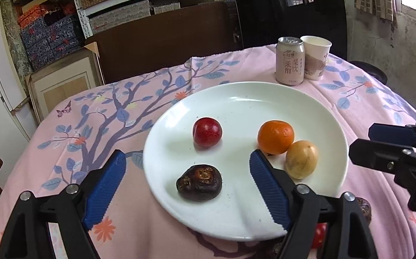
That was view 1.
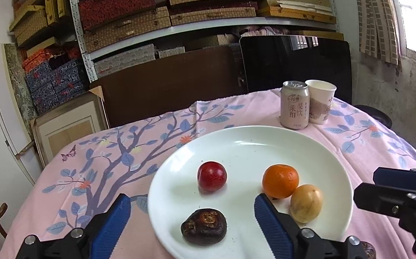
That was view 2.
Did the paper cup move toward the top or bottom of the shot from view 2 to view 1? Top.
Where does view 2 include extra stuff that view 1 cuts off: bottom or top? Top.
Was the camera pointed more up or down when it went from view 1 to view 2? Up.
